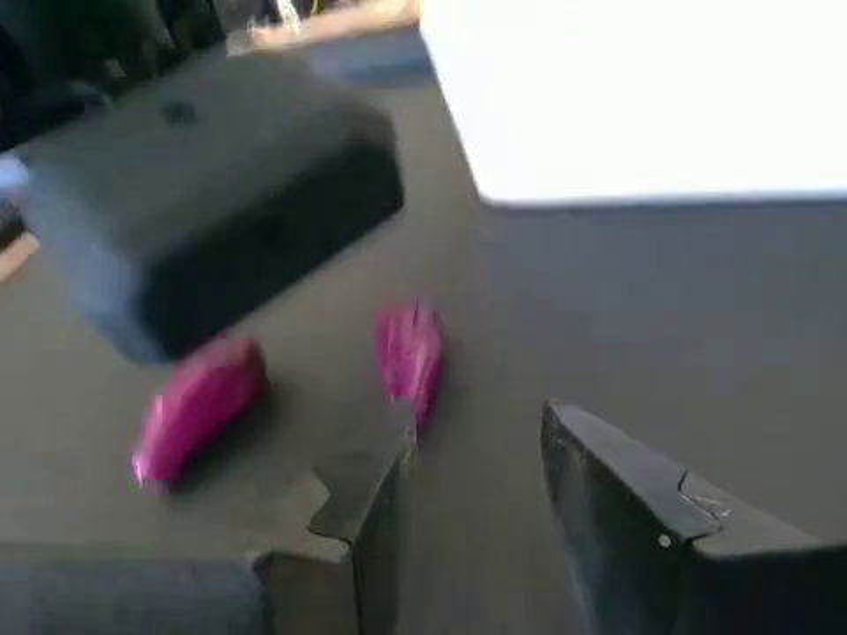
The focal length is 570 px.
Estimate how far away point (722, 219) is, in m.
0.20
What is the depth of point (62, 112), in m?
0.12
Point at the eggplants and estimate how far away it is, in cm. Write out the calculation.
Location: (413, 355)
Opposite edges: (378, 362), (442, 362)
Size in pixels = 442 - 378 = 64 px
True size ≈ 2.2 cm
Distance = focal length * true size / size in pixels = 570 * 2.2 / 64 = 19.6 cm
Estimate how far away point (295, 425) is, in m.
0.19
